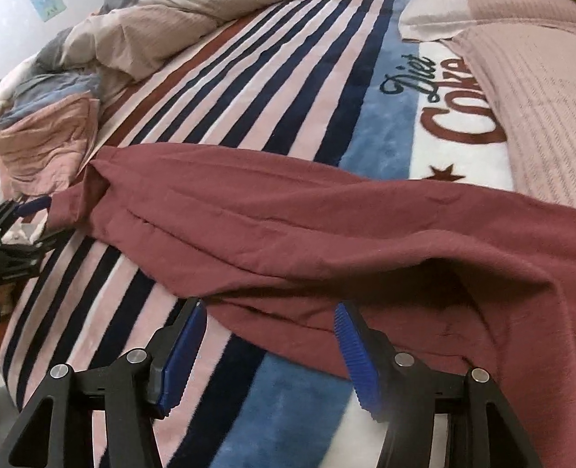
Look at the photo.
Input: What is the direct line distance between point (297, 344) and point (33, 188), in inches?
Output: 25.4 inches
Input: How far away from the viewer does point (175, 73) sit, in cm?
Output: 53.8 centimeters
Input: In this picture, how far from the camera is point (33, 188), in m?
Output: 0.415 meters
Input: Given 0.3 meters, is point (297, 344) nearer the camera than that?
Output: yes
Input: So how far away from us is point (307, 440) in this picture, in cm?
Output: 14.0 centimeters
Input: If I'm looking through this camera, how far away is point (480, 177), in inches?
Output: 8.0 inches
